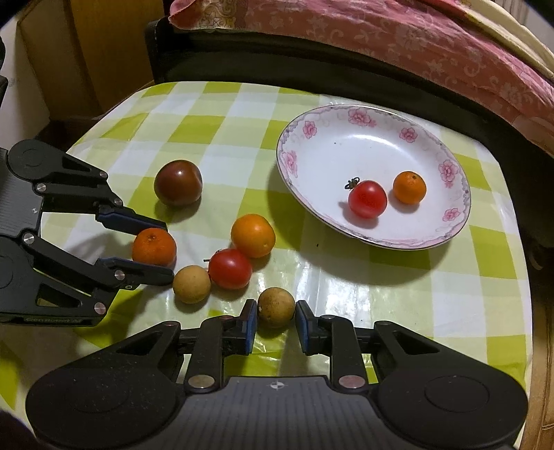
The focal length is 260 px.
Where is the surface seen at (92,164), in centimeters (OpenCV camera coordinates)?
(-22.5, -9.6, 24.0)

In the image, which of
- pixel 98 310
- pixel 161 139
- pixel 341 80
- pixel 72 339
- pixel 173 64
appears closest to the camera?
pixel 98 310

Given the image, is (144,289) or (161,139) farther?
(161,139)

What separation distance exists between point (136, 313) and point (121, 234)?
0.075 metres

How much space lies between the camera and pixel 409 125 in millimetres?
233

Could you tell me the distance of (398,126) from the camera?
23.9 centimetres

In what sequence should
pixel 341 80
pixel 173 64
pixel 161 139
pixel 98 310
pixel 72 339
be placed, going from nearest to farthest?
pixel 98 310, pixel 72 339, pixel 161 139, pixel 341 80, pixel 173 64

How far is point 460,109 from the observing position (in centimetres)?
24.2

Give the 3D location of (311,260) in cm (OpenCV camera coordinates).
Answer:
(2.4, 1.2, 18.9)

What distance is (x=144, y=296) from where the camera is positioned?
17.0cm

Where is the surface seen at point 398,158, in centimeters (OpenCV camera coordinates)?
(12.4, -8.9, 23.6)

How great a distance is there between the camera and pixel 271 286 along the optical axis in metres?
0.178

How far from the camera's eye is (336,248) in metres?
0.194

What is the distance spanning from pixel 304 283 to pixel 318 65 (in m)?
0.283

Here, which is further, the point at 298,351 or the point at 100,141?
the point at 100,141

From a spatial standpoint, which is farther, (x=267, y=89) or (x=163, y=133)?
(x=267, y=89)

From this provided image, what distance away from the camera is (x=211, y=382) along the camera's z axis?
5.5 cm

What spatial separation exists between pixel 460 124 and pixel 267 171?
10.95 inches

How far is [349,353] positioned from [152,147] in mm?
284

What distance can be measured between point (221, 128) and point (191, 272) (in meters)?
0.185

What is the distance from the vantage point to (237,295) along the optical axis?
0.175m

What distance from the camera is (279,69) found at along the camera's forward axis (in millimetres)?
298

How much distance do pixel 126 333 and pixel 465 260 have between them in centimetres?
28.1
